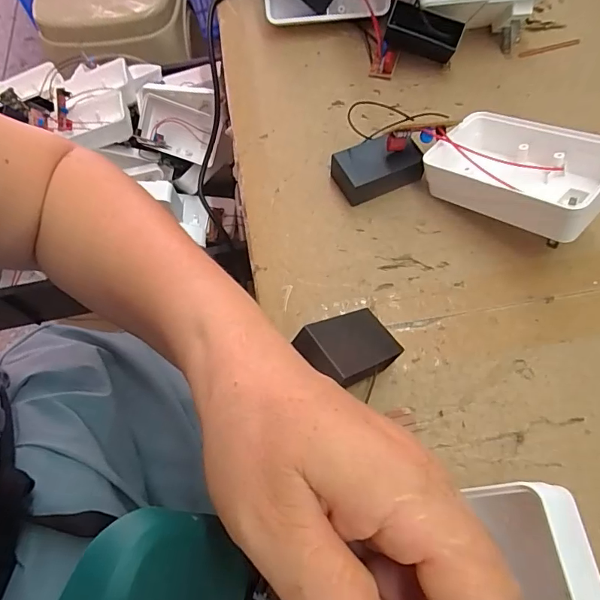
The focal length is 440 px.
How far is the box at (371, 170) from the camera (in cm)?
26.5
